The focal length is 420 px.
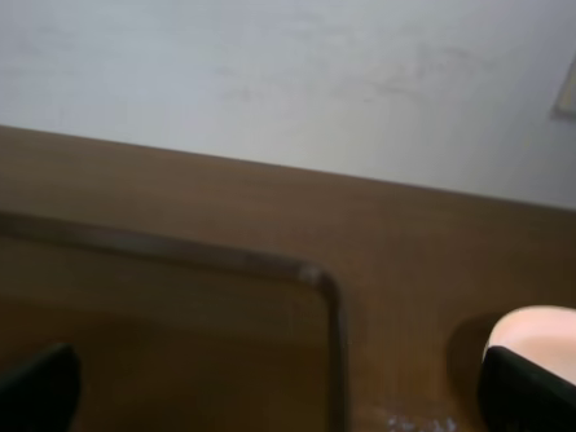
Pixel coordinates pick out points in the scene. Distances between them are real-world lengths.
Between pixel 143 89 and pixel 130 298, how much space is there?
14.36 inches

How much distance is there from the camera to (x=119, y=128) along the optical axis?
0.627 m

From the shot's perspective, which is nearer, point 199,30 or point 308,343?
point 308,343

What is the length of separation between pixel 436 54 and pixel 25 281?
21.08 inches

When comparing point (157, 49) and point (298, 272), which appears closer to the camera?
point (298, 272)

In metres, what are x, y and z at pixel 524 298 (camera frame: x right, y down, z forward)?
(0.239, 0.083, 0.429)

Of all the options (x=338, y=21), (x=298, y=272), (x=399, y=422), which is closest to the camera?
(x=399, y=422)

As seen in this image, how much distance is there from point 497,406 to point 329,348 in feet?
0.819

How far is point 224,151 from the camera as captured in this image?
2.096 ft

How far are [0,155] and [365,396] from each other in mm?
531

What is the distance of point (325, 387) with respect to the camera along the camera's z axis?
297 millimetres

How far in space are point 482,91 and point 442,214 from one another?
175 mm

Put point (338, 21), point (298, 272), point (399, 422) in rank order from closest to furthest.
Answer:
point (399, 422), point (298, 272), point (338, 21)

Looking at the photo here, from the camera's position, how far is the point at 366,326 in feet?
1.171

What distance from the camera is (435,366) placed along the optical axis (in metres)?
0.330

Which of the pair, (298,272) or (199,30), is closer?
(298,272)

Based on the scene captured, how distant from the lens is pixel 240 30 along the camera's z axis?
0.555 meters

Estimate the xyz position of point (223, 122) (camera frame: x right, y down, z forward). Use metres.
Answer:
(-0.096, -0.138, 0.617)

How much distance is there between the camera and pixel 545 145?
0.600 m

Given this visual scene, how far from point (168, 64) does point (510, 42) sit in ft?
1.485

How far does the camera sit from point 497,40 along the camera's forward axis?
0.538 m

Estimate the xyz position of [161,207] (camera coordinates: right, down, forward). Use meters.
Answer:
(-0.146, -0.010, 0.478)

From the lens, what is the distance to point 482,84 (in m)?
0.565
